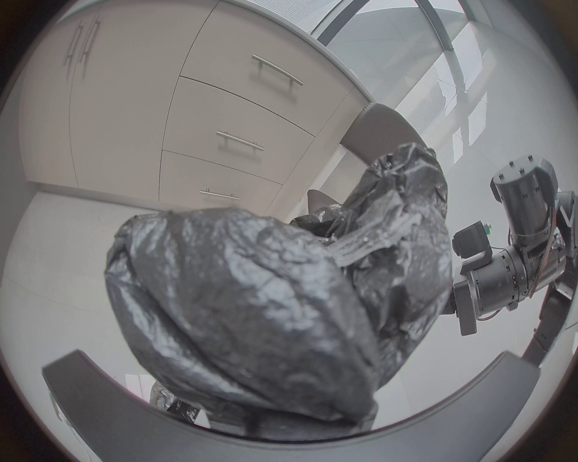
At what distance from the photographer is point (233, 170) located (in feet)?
1.656

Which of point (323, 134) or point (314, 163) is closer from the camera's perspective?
point (323, 134)

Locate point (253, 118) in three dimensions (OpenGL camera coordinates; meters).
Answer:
(-0.102, 0.328, -0.382)

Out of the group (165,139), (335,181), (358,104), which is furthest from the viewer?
(335,181)

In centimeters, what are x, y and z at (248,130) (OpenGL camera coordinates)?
(-11.8, 30.3, -40.9)

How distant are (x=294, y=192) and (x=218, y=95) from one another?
460 millimetres

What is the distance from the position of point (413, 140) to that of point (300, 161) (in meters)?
0.402

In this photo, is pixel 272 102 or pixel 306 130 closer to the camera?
pixel 272 102

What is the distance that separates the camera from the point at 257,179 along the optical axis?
1.842 ft

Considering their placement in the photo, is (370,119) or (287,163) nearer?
(370,119)

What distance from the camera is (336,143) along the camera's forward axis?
51.8 cm

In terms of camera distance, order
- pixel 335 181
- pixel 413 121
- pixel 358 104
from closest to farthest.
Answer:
pixel 358 104, pixel 335 181, pixel 413 121

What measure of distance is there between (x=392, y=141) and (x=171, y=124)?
651 millimetres

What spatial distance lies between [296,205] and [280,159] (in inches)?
7.00

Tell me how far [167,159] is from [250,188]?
0.315 metres

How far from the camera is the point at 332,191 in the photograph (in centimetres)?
72.8

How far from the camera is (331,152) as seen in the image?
0.544 metres

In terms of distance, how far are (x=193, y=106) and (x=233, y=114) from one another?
0.372ft

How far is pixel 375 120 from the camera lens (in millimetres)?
348

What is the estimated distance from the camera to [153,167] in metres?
0.385

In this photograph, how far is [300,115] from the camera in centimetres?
40.8

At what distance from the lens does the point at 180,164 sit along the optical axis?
419mm

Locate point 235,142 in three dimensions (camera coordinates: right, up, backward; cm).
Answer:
(-16.4, 27.7, -42.6)
